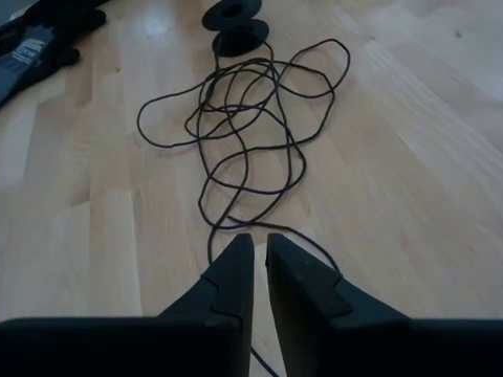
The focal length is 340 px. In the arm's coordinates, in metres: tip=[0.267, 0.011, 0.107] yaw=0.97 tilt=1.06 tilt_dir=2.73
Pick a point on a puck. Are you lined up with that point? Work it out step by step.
Puck: pixel (240, 42)
Spot straight below the gripper: (308, 338)
Offset right in the picture ~ -0.027 m
Offset up in the picture ~ 0.314 m
Picture right, in the arm's axes = (cos(yaw), sin(yaw)) = (cos(0.97), sin(0.97)) = (0.565, 0.825)
Picture up, in the arm's axes = (-sin(yaw), cos(yaw)) = (-0.825, 0.565)
Move = offset right * picture right + offset up * picture up = -0.027 * (0.565, 0.825) + 0.314 * (-0.825, 0.565) = (-0.274, 0.155) m
Goal = tip + move = (0.267, 0.011) + (-0.274, 0.155) = (-0.007, 0.166) m
Distance to move = sqrt((-0.274)**2 + 0.155**2) = 0.315 m
Lined up (within 0.02 m)? 0.315 >= 0.02, so no
